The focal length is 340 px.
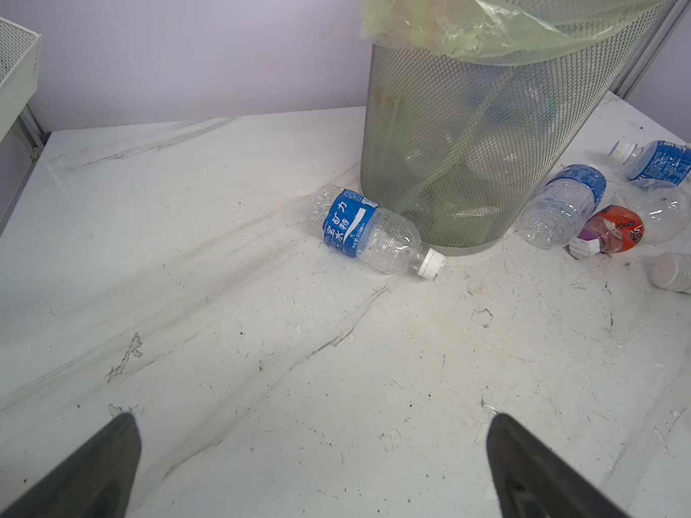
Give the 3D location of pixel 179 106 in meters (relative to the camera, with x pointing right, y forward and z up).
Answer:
(-0.300, 0.582, 0.258)

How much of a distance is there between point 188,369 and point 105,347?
0.298 ft

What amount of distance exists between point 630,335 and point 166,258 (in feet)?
1.743

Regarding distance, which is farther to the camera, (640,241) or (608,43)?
(640,241)

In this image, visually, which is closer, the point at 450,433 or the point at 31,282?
the point at 450,433

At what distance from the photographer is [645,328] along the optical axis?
0.417 metres

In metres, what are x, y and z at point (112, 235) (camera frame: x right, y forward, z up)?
(-0.298, 0.414, 0.028)

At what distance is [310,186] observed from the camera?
504 mm

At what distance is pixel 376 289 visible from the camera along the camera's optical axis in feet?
1.343

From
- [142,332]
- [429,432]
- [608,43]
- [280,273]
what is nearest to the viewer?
[608,43]

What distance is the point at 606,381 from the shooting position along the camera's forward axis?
372 mm

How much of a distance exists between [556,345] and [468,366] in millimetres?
103

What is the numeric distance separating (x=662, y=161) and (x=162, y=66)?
78.1 cm

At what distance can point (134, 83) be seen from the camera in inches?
21.05

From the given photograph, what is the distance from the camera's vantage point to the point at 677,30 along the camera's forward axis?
0.718 meters

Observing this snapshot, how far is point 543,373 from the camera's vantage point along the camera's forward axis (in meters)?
0.369

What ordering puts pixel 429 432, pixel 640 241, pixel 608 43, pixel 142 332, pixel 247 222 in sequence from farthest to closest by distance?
pixel 640 241 → pixel 247 222 → pixel 142 332 → pixel 429 432 → pixel 608 43

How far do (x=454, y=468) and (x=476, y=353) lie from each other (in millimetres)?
108

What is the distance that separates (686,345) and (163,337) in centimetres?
55.4

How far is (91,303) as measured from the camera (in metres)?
0.357

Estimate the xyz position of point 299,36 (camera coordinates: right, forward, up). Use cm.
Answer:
(-8.0, 55.7, 35.1)

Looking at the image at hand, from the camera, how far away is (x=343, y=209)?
396 millimetres

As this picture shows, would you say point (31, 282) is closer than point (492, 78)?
No
